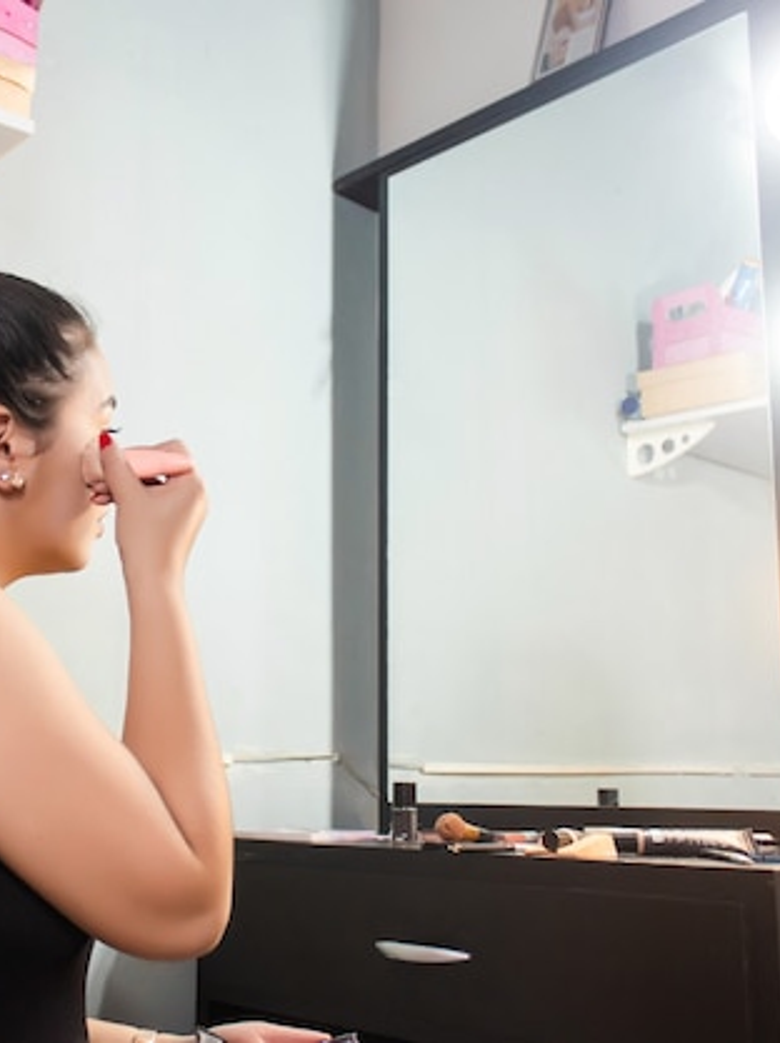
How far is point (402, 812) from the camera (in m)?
1.35
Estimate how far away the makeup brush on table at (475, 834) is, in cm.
125.2
